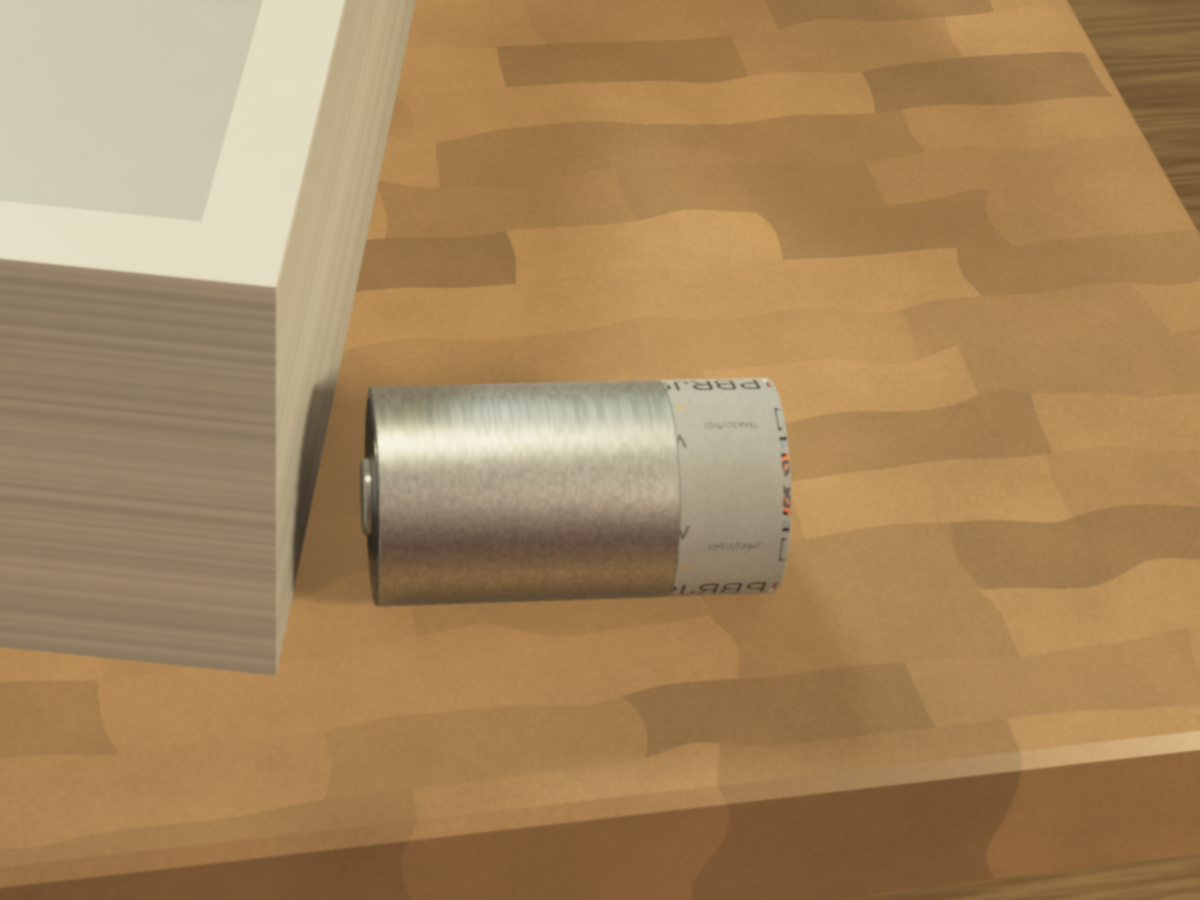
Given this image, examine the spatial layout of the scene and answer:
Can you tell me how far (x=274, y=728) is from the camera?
0.41 m

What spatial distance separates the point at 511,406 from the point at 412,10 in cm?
15.0

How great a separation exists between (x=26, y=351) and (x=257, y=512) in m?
0.04

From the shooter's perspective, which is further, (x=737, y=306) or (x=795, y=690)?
(x=737, y=306)

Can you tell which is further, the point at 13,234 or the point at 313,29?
the point at 313,29

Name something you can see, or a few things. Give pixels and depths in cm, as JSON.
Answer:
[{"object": "battery", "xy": [575, 491], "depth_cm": 41.0}]

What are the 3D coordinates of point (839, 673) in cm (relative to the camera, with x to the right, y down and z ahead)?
(3.6, 3.4, 42.6)

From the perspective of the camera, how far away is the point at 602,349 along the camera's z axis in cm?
47.6

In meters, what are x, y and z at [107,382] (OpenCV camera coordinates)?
(-0.066, -0.009, 0.379)

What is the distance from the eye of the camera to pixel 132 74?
517mm

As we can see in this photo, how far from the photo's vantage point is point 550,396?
418mm

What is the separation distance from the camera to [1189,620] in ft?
1.44

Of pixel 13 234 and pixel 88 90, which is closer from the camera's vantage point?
pixel 13 234

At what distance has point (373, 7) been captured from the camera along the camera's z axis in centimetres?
46.0

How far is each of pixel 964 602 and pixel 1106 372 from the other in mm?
64

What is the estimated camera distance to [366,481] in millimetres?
417

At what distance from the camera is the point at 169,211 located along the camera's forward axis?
0.49 m

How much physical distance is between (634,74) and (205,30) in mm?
81
